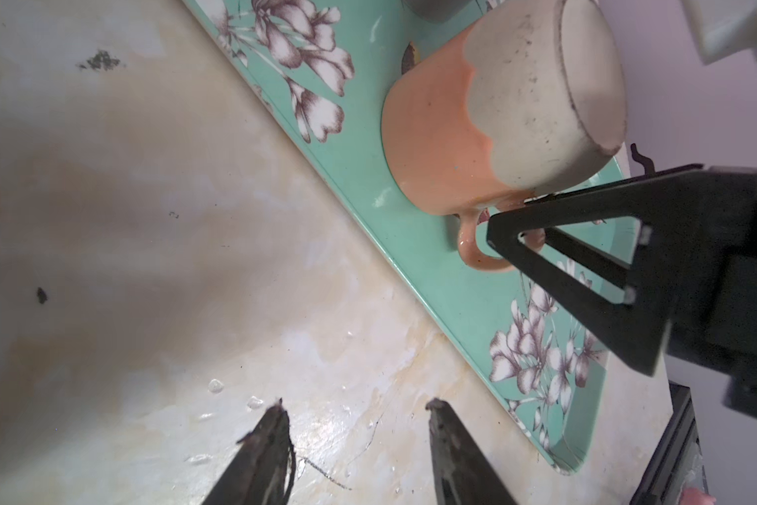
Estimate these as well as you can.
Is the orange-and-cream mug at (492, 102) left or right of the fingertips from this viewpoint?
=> right
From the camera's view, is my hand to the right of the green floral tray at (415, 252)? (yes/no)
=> no
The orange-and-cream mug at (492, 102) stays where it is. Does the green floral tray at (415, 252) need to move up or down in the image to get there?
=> up
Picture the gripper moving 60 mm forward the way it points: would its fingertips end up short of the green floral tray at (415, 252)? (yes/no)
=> yes
